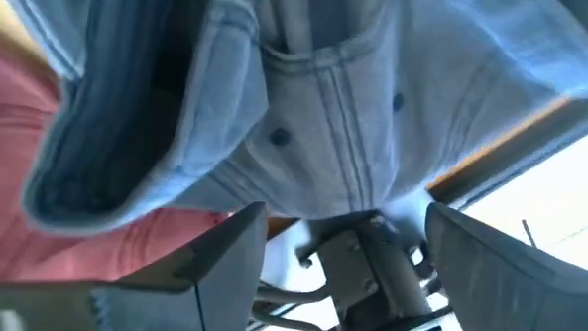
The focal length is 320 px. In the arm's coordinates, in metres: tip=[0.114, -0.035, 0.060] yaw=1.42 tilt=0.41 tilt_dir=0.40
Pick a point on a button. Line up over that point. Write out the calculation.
Button: at (281, 136)
Spot straight below the gripper: (312, 134)
Error right in the picture ≈ -0.015 m
Error up in the picture ≈ 0.001 m
Picture right, in the arm's axes = (cos(yaw), sin(yaw)) = (cos(1.42), sin(1.42)) = (0.150, 0.989)
Picture up, in the arm's axes = (-sin(yaw), cos(yaw)) = (-0.989, 0.150)
Move = error right · picture right + error up · picture up = -0.015 · (0.150, 0.989) + 0.001 · (-0.989, 0.150) = (-0.003, -0.015) m
Goal = tip + move = (0.114, -0.035) + (-0.003, -0.015) = (0.111, -0.050) m
Distance to move = √((-0.003)² + (-0.015)²) = 0.015 m
Lined up already (within 0.02 m)? 0.015 < 0.02, so yes
